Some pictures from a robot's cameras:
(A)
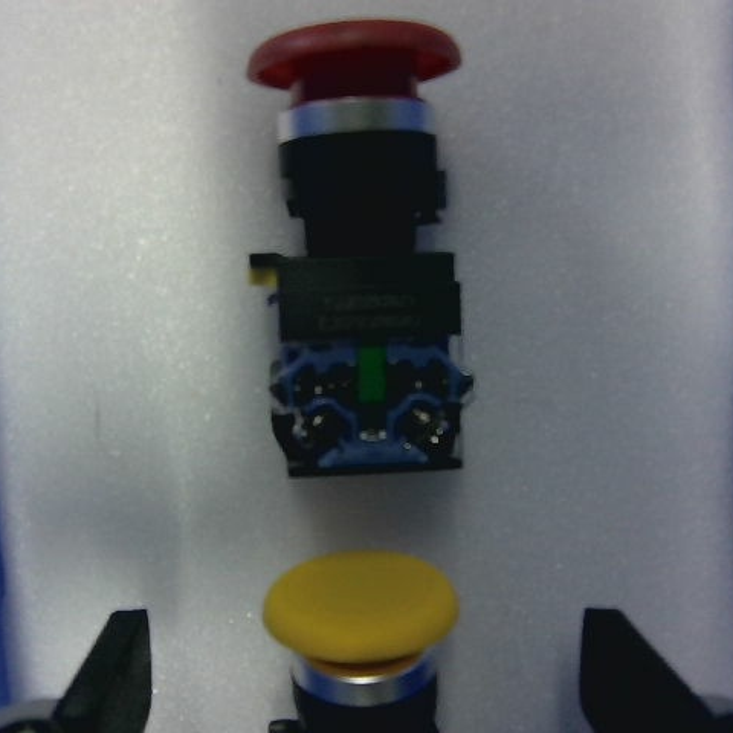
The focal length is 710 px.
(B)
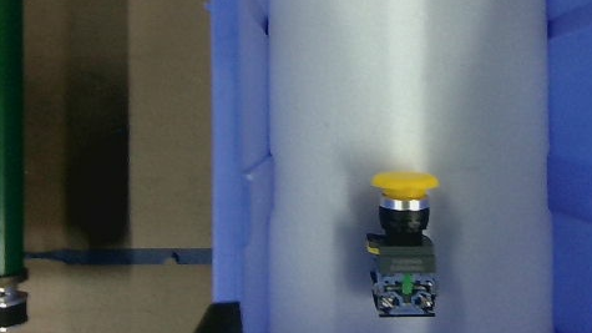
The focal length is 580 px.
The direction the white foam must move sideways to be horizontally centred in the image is left.
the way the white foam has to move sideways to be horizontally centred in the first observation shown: right.
